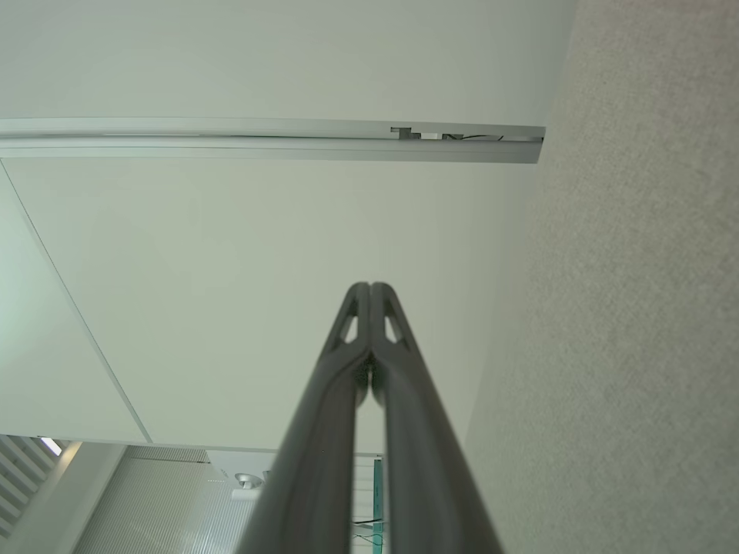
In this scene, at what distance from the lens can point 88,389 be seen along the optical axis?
42.42 inches

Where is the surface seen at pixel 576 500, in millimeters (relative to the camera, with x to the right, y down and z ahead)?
(144, 156, 258)

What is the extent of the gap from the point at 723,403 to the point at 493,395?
0.34m

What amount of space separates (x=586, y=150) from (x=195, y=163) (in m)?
0.64

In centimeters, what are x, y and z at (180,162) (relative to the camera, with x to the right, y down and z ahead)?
(-34.2, -20.7, 68.4)

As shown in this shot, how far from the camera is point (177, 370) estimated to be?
3.406ft

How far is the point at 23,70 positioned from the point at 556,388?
0.89 meters

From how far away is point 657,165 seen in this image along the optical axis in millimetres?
190

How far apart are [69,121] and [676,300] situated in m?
0.87

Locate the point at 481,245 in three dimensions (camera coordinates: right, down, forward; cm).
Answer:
(22.6, -6.6, 76.3)

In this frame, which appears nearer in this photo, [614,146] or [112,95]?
[614,146]

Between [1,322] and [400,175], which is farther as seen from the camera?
[1,322]

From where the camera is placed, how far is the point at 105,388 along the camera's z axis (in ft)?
3.49

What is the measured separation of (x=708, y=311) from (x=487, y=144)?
0.55 m

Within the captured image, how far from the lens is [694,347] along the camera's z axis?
16.5 cm

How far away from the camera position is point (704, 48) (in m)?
0.16

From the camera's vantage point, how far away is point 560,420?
11.13 inches

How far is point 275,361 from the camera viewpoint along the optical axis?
1.00 meters

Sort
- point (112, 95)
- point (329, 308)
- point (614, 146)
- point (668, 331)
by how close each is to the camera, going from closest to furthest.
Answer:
1. point (668, 331)
2. point (614, 146)
3. point (112, 95)
4. point (329, 308)

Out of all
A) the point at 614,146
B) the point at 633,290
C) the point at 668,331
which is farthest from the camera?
the point at 614,146

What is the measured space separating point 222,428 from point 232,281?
2.016ft

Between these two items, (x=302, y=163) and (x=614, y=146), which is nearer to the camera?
(x=614, y=146)

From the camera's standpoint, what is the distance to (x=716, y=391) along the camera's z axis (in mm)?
154
